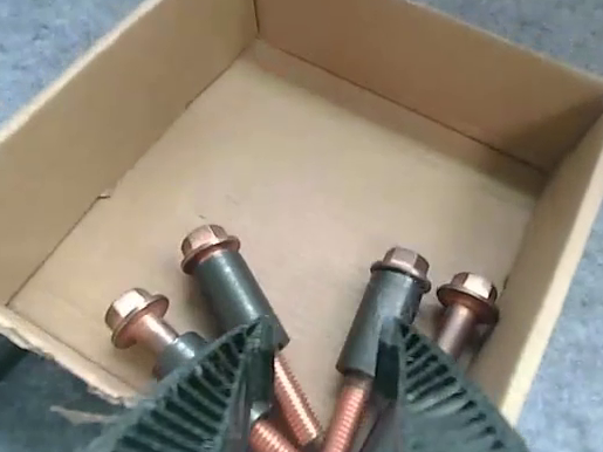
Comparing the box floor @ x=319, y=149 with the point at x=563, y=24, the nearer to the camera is the box floor @ x=319, y=149.
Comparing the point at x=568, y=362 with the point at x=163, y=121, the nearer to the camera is the point at x=568, y=362.
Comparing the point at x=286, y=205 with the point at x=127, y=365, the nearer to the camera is the point at x=127, y=365.
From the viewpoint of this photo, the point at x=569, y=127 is 0.183 meters away.
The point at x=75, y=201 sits 0.186 meters from the camera.
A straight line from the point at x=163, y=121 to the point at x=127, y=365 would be 0.093 meters long.
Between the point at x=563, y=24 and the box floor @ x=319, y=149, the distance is 0.142 meters.
